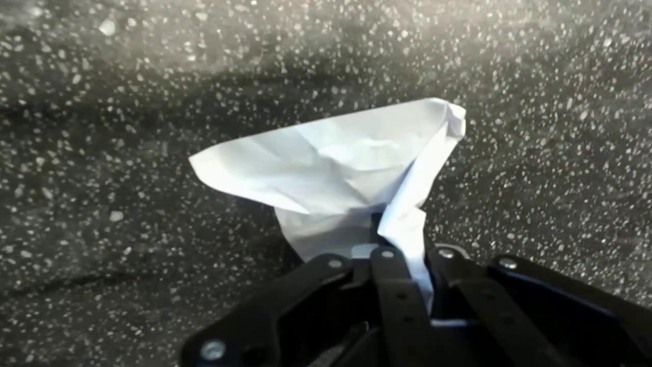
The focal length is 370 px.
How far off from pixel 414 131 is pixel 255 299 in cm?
9.4

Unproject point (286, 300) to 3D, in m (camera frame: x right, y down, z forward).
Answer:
(-0.011, 0.031, 0.101)

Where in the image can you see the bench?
[535, 168]

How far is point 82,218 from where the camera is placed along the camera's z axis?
154 millimetres

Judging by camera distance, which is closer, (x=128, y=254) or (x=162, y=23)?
(x=162, y=23)

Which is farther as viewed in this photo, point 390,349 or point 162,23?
point 162,23

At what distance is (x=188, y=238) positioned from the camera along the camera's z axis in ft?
0.534

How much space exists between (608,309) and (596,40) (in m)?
0.127

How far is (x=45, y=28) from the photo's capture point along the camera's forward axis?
13.4cm

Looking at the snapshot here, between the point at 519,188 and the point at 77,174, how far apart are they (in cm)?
19.6

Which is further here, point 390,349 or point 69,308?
point 69,308

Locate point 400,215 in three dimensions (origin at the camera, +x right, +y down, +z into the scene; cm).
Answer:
(2.8, 1.2, 14.7)

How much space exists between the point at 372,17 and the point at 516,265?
10.7cm

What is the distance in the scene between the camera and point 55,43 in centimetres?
13.5

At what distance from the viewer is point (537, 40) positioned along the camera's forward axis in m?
0.162

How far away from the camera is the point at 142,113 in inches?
5.75

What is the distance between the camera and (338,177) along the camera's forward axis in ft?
0.512

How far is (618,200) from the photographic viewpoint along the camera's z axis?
0.629 feet
